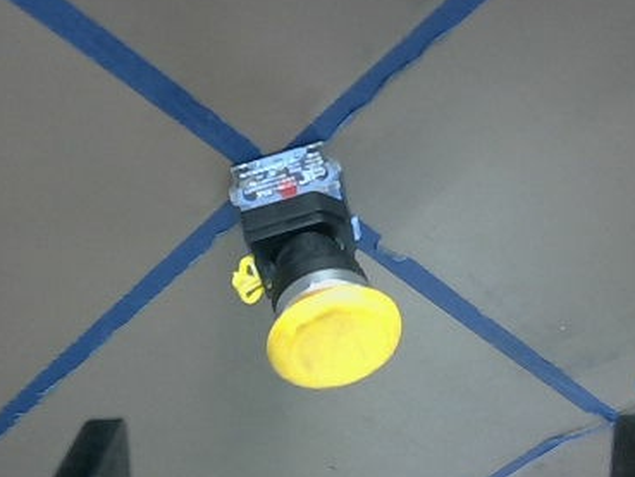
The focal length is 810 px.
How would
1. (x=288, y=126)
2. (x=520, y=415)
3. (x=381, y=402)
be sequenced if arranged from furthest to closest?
(x=520, y=415)
(x=381, y=402)
(x=288, y=126)

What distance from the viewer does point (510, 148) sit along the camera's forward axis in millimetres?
285

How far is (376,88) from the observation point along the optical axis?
0.256 meters

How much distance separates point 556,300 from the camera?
0.347 meters

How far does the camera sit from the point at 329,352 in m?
0.217

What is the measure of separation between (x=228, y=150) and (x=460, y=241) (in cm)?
10.3

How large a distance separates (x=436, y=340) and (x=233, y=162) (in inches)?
5.27

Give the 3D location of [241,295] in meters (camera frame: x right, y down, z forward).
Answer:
(-0.027, 0.020, 0.289)

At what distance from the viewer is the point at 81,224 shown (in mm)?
266

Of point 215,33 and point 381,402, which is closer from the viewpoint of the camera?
point 215,33

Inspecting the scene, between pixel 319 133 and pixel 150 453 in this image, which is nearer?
pixel 319 133

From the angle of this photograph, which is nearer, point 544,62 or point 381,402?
point 544,62

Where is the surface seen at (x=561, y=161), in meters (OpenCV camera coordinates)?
(0.089, -0.028, 0.295)

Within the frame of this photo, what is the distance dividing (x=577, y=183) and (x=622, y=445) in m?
0.180

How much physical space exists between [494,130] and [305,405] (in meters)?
0.152

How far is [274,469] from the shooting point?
38.3 centimetres

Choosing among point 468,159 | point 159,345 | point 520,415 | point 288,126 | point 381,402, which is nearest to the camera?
point 288,126

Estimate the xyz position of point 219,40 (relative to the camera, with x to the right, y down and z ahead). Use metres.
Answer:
(-0.028, -0.057, 0.233)

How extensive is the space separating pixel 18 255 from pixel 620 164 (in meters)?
0.219

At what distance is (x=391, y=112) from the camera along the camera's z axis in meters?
0.264

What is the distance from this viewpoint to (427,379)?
36.4cm

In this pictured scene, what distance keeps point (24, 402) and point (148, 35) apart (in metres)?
0.165

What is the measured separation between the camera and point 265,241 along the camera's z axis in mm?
236
